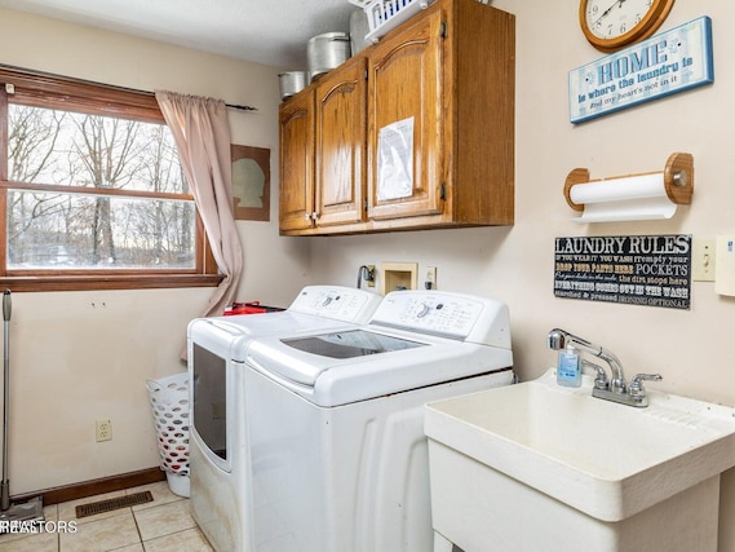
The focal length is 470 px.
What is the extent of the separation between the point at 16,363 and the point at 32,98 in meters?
1.34

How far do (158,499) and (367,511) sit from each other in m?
1.76

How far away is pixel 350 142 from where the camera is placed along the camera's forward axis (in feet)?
7.09

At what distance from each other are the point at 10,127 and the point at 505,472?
2753 millimetres

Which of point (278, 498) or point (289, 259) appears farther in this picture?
point (289, 259)

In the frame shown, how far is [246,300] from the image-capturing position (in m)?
3.00

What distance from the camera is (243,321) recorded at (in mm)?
2118

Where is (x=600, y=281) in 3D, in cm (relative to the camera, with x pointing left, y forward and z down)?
(-74, 148, 2)

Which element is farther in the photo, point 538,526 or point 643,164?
point 643,164

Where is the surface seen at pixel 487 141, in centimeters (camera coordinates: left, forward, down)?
(-43, 170, -49)

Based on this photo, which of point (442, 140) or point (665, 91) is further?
point (442, 140)

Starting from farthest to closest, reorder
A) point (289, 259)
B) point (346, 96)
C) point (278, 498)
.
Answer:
1. point (289, 259)
2. point (346, 96)
3. point (278, 498)

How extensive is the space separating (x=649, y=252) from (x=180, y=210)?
2442 mm

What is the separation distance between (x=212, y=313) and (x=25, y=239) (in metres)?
1.00

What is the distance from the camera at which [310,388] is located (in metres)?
1.28

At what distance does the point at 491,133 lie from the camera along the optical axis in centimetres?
171

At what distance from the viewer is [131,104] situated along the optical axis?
263 cm

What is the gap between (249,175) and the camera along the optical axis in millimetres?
2980

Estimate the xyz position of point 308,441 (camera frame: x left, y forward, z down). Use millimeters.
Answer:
(162, 1292, 452)

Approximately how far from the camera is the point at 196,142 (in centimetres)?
270

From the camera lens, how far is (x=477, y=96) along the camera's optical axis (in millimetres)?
1665

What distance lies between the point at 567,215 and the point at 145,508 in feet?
8.03

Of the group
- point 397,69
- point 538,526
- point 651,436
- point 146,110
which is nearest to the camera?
point 538,526
